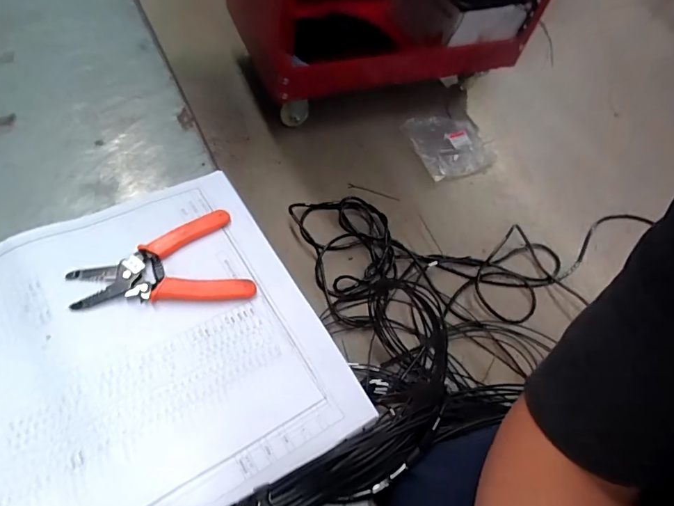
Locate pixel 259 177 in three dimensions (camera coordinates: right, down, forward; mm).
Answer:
(-191, -187, 1087)

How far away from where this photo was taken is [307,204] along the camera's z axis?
1042 mm

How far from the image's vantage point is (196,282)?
391 millimetres

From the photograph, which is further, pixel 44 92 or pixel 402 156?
pixel 402 156

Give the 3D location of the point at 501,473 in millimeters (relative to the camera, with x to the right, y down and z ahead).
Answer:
(98, 131, 264)

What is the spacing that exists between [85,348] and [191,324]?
0.271 ft

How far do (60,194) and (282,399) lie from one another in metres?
0.300

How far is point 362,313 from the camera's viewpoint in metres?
0.900

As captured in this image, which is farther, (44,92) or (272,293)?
(44,92)

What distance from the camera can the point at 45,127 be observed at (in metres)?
0.487

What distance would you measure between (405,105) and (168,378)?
1119 mm

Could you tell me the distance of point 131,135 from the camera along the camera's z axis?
495 millimetres

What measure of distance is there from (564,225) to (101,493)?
1146mm

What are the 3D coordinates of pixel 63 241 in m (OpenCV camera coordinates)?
(-0.248, -0.010, 0.396)

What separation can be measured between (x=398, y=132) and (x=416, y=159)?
0.109 meters

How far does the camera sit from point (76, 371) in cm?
33.9

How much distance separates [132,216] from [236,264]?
0.116 metres

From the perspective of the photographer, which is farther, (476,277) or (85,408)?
(476,277)

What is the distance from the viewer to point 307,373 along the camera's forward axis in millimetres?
369

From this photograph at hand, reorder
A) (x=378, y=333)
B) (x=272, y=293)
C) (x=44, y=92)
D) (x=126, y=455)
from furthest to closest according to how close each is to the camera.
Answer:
(x=378, y=333) → (x=44, y=92) → (x=272, y=293) → (x=126, y=455)

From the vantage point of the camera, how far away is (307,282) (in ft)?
3.058

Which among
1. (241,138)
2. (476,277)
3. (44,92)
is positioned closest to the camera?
(44,92)

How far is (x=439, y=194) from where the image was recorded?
117.3 cm
